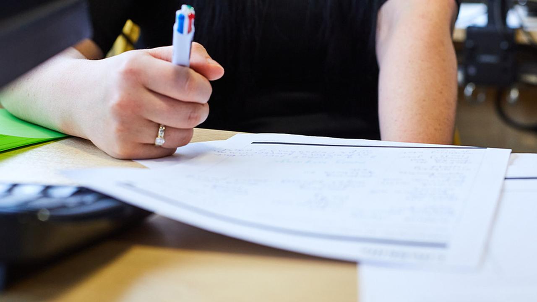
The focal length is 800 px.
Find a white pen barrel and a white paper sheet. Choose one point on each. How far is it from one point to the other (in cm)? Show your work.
White pen barrel: at (181, 49), depth ≈ 53.1 cm
White paper sheet: at (331, 195), depth ≈ 47.5 cm
Difference in the image plane ≈ 13.3 cm
Depth difference = 53.1 - 47.5 = 5.6 cm
Distance = √(difference in the image plane² + depth difference²) = √(13.3² + 5.6²) = 14.4 cm
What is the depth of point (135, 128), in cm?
56.5
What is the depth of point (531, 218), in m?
0.46
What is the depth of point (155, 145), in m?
0.58
